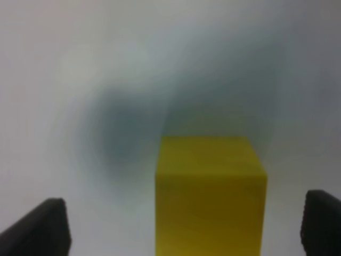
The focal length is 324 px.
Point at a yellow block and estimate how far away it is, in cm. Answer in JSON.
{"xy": [210, 191], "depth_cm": 11.5}
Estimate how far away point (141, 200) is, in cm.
15.7
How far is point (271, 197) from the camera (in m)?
0.156
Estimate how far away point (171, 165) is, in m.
0.119
